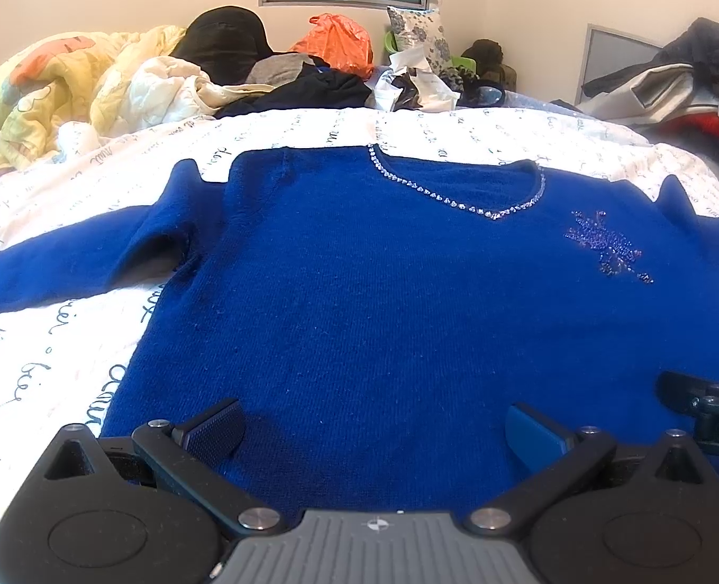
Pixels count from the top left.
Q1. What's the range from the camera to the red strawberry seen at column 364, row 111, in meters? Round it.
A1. Not in frame

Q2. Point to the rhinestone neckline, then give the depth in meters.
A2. column 460, row 206, 0.30 meters

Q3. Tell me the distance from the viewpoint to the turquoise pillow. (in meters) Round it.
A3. Not in this picture

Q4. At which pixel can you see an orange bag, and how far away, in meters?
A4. column 337, row 42, 1.28 meters

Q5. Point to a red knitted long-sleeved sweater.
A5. No red knitted long-sleeved sweater in view

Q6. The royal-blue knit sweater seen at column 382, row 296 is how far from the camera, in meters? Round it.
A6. 0.20

